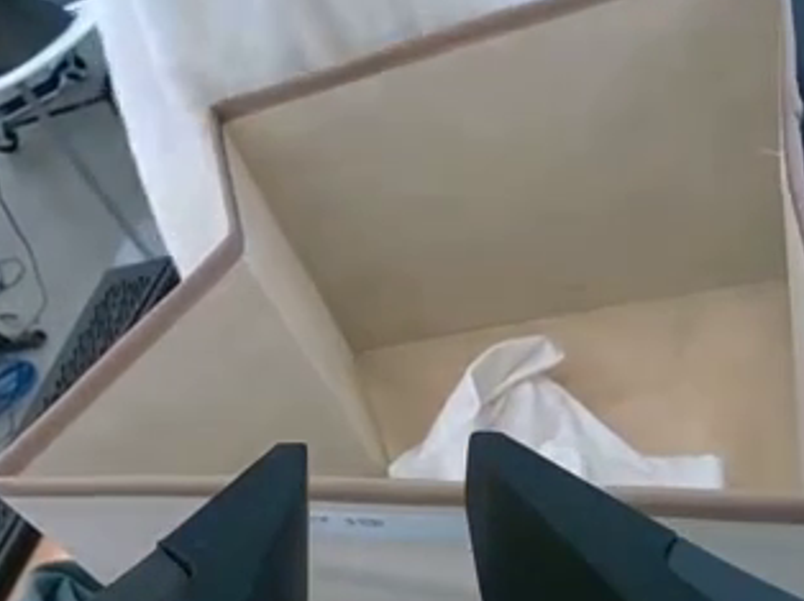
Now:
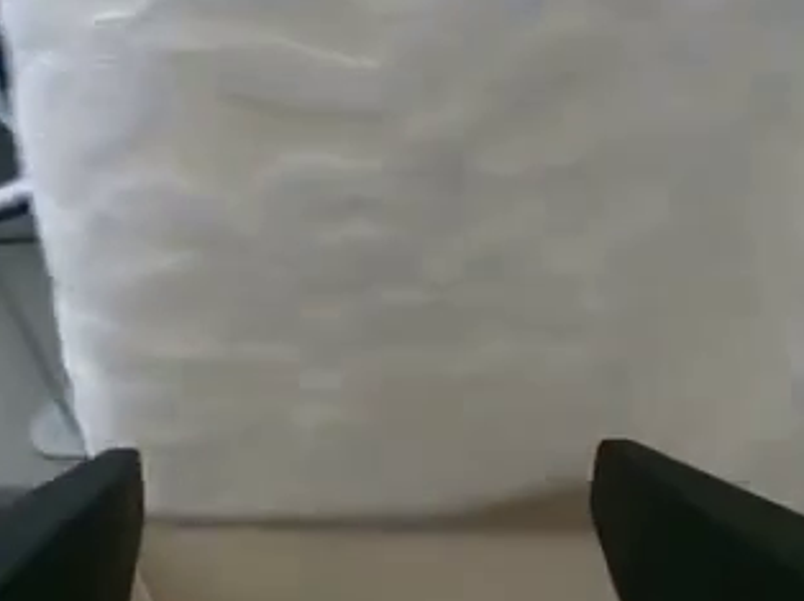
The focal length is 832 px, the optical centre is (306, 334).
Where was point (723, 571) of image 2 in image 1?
on the gripper
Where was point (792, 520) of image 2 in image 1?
on the gripper
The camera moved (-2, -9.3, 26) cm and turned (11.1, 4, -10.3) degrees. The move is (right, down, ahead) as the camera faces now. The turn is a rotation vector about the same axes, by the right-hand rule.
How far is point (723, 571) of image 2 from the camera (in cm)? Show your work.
Same point in image 1: it moves with the camera, so can't triangulate
Depth by eye ≈ 8.0 cm
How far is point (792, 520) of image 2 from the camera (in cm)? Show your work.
Same point in image 1: it moves with the camera, so can't triangulate
Depth by eye ≈ 8.2 cm
